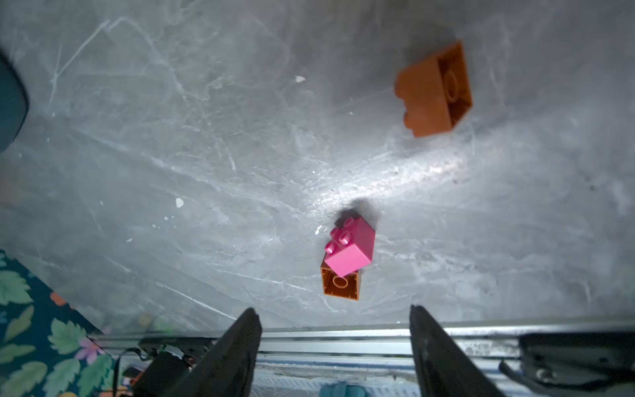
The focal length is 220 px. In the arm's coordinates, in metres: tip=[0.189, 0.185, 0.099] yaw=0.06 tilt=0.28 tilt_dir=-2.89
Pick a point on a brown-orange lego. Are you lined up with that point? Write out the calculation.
Brown-orange lego: pixel (433, 83)
Going straight down, the gripper lands at: (365, 203)
Gap right in the picture ≈ 0.027 m
Gap up in the picture ≈ 0.082 m
Picture right, in the arm's axes = (cos(yaw), sin(yaw)) = (cos(0.06), sin(0.06)) = (0.998, 0.060)
Picture up, in the arm's axes = (-sin(yaw), cos(yaw)) = (-0.060, 0.998)
Move = gap right · picture right + gap up · picture up = 0.027 · (0.998, 0.060) + 0.082 · (-0.060, 0.998) = (0.022, 0.083) m
Target = tip + move = (0.189, 0.185) + (0.022, 0.083) = (0.211, 0.268) m
Length of the move = √(0.022² + 0.083²) = 0.086 m
Lined up (within 0.02 m)? 0.086 ≥ 0.02, so no
